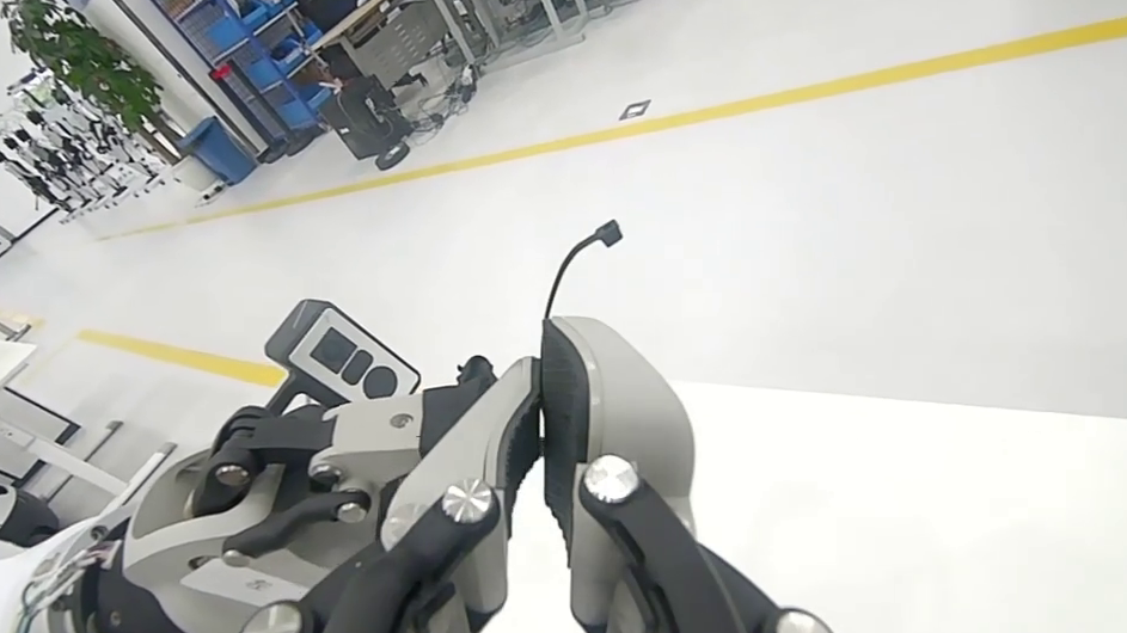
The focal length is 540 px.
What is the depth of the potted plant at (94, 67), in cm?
438.9
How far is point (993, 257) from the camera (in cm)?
116.5
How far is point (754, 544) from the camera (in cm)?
38.0
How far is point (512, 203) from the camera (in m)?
2.37
